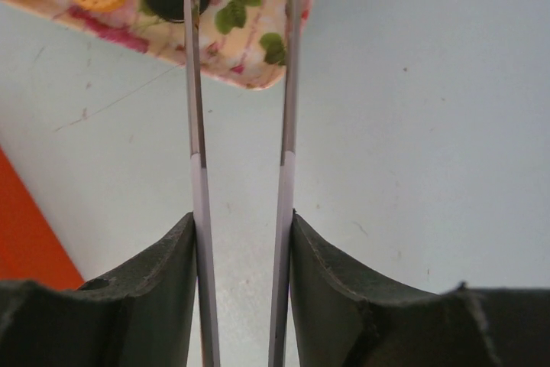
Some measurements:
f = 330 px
Prompt: Forward distance along the gripper's pointing direction, fingertips to the floral tray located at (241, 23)?
Response: 139 millimetres

Prompt: Which side of the fingers is the floral tray on, and how far over?
Response: left 2 millimetres

